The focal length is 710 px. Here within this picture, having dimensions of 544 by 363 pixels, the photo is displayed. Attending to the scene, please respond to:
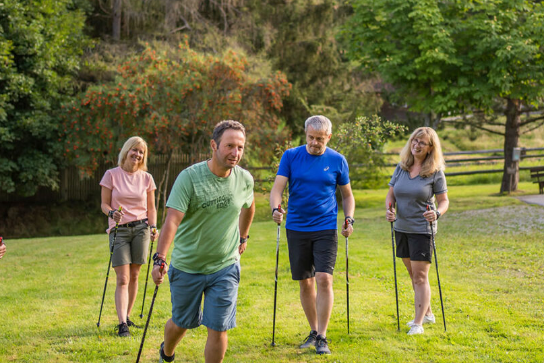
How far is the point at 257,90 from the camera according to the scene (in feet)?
62.8

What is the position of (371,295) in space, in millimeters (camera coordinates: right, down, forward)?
(1222, 1396, 8708)

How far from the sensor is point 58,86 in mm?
20761

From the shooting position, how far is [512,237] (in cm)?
1329

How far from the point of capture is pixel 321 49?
28.0 m

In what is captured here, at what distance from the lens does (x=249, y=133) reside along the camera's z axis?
18.9 metres

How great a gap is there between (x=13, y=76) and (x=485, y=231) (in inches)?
495

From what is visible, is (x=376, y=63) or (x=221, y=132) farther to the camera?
(x=376, y=63)

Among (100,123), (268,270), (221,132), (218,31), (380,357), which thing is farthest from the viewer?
(218,31)

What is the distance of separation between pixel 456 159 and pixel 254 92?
467 inches

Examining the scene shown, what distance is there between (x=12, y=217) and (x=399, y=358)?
19272mm

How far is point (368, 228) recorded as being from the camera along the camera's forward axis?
52.4 ft

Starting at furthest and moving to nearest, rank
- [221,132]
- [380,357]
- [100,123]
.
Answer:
[100,123], [380,357], [221,132]

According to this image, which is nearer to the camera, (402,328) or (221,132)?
(221,132)

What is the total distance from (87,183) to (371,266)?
14984mm

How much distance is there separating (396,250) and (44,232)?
1748 centimetres

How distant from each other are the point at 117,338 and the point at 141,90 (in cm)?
1215

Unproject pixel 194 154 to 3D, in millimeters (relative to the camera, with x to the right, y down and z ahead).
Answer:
(-2191, -771, 20237)

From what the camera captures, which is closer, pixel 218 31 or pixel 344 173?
pixel 344 173

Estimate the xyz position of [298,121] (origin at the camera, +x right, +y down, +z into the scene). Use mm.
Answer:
(1019, -2314, 26883)

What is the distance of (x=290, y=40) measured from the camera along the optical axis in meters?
27.7

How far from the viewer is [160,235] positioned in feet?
16.0

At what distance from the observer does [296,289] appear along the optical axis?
9353 millimetres
